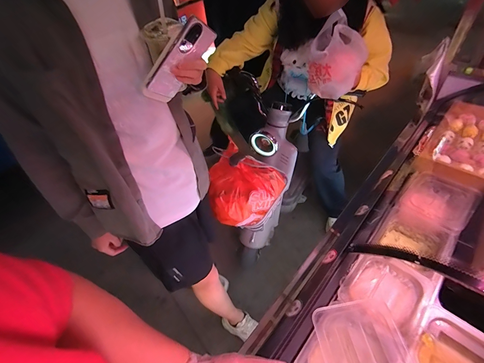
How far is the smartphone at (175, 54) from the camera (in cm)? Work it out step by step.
Edge pixels: (202, 22), (154, 99)
Real size parallel to the image plane ≈ 18.5 cm
Size in the image = sqrt((202 - 154)^2 + (99 - 22)^2) = 91 px
Focal length ≈ 260 px
Depth = focal length * real size / size in the image = 260 * 18.5 / 91 = 52.9 cm
